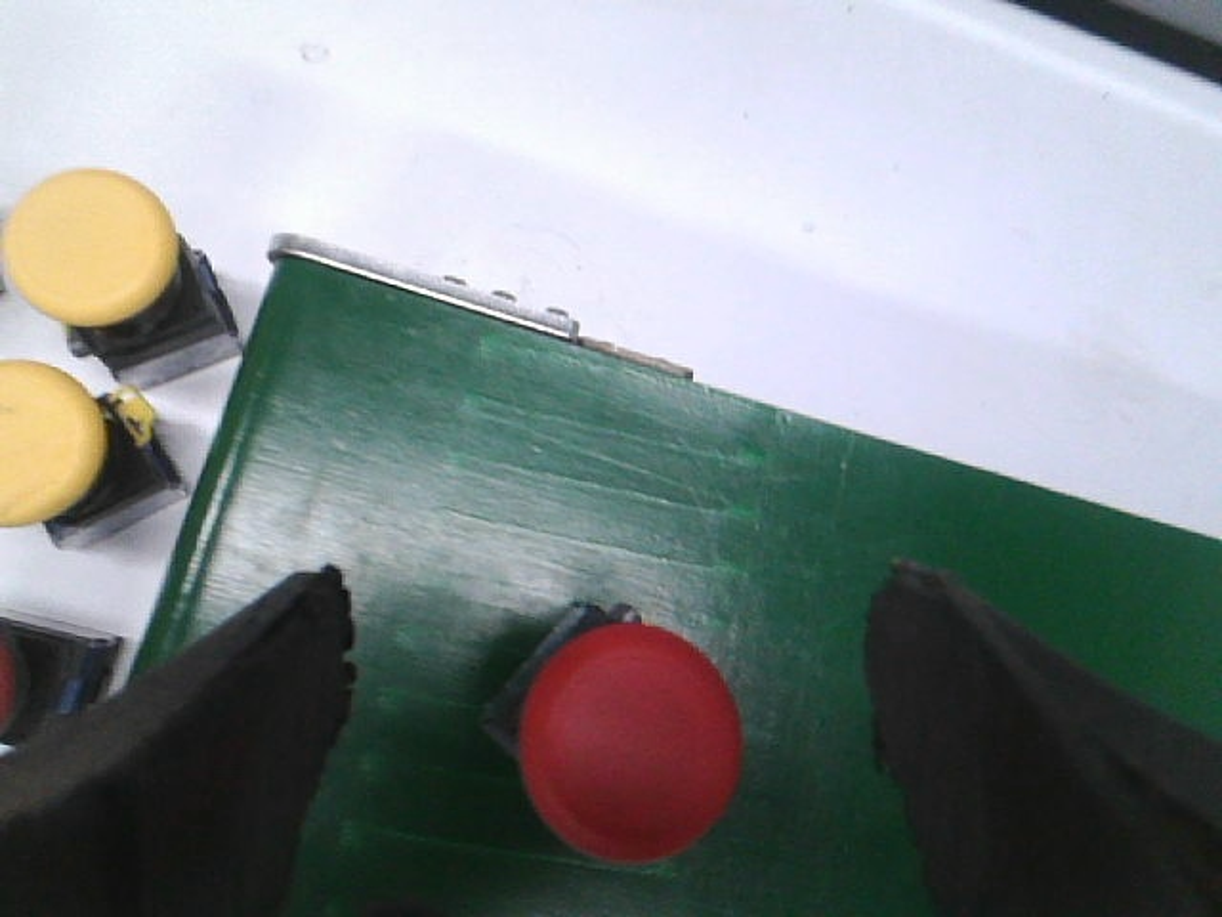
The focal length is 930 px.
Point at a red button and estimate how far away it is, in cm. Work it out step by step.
Position in the image: (631, 742)
Opposite edges: (542, 818), (705, 655)
Span in the image = √((705 − 542)² + (818 − 655)²) = 231 px
Actual span ≈ 3.9 cm
Depth = focal length × actual span / span in the image = 930 × 3.9 / 231 = 15.7 cm
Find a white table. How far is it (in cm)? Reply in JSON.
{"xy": [764, 172], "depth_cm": 34.2}
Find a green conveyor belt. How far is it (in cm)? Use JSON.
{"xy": [575, 497], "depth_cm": 23.8}
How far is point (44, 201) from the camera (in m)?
0.223
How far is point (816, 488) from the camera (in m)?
0.249
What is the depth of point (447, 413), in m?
0.236
